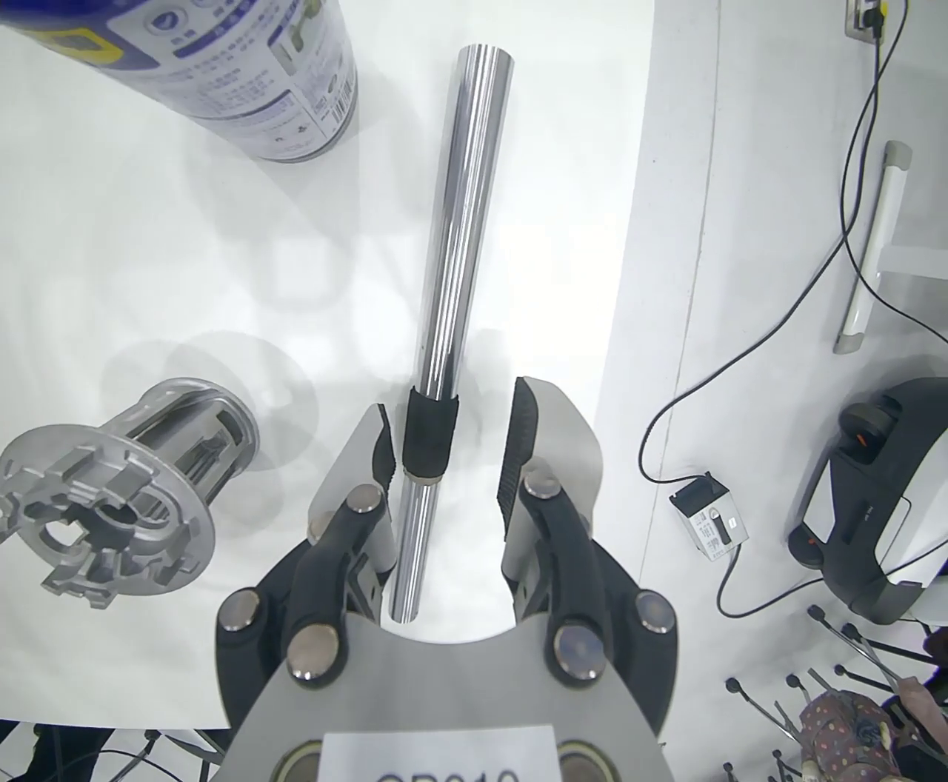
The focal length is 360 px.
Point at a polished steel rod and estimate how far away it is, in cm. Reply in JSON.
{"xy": [463, 221], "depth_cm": 11.5}
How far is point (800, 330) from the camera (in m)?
0.807
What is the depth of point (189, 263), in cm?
11.8
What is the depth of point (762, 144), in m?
0.646
